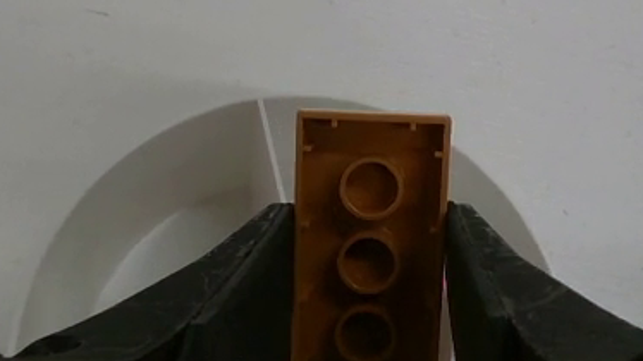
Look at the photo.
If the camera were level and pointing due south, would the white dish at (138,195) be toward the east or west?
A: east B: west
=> A
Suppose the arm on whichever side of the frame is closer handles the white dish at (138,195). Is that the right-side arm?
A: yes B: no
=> B
